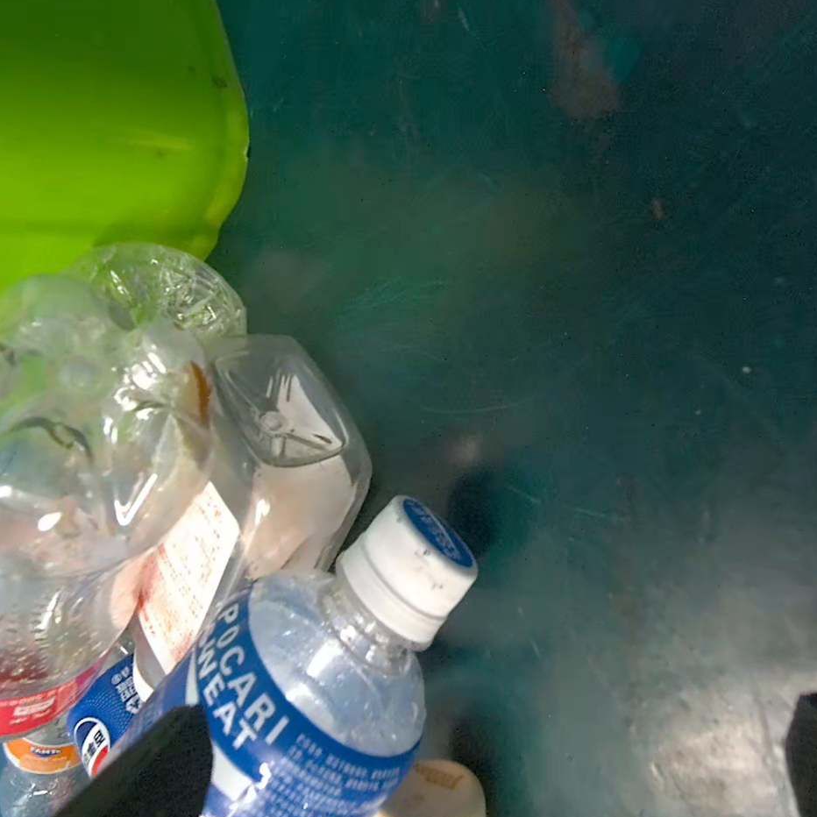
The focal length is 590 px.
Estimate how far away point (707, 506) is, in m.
0.120
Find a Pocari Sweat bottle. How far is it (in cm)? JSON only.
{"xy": [307, 711], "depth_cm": 12.8}
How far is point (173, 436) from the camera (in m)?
0.138
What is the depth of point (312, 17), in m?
0.180
